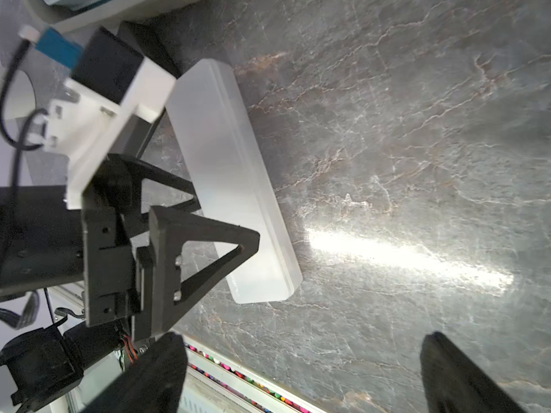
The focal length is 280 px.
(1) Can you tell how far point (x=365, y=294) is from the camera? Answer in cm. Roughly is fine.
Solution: 22 centimetres.
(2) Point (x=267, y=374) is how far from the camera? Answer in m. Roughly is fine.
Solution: 0.32 metres.
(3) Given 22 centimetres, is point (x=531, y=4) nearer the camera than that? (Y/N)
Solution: Y.
